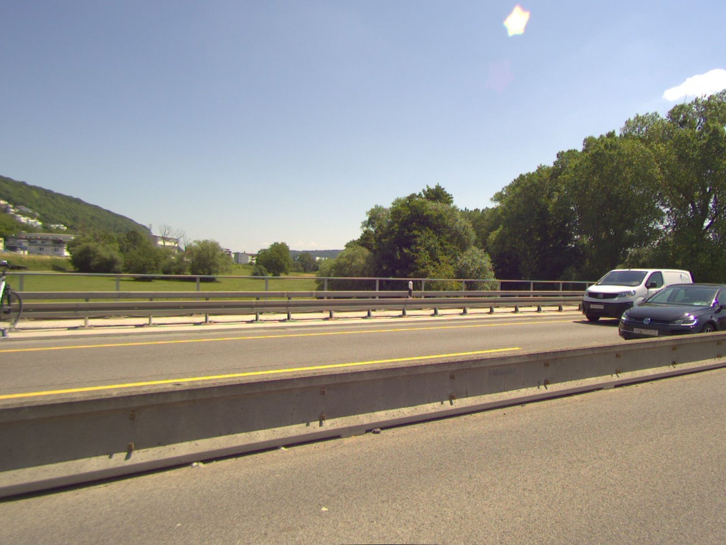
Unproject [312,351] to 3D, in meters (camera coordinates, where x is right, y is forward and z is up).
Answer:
(-0.91, 8.21, -1.39)

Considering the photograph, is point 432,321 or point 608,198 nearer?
point 432,321

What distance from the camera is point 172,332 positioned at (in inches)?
413

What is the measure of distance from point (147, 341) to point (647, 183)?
55.0m

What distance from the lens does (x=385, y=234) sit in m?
76.5

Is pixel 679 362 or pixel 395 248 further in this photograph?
pixel 395 248

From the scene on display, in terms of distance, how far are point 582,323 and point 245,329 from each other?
32.4 feet

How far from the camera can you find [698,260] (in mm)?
44221

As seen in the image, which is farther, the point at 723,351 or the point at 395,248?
the point at 395,248

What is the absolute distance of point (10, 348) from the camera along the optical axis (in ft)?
27.6

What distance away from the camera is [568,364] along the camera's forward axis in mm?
5742

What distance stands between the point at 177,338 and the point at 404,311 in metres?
7.58

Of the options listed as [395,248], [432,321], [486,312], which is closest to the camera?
[432,321]

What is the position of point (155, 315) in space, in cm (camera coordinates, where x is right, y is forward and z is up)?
(-557, 1246, -112)

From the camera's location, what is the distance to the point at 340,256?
62796 mm

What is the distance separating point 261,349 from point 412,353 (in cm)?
283

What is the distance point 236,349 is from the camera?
8.39 m

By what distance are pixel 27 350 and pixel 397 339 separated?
677 centimetres

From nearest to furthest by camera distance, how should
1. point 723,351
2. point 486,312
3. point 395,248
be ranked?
point 723,351
point 486,312
point 395,248

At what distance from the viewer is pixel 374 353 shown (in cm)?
824

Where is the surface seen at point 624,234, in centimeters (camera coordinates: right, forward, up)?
(3961, 6530, 554)

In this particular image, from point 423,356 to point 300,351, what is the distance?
2.22 m

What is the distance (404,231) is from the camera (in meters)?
60.3
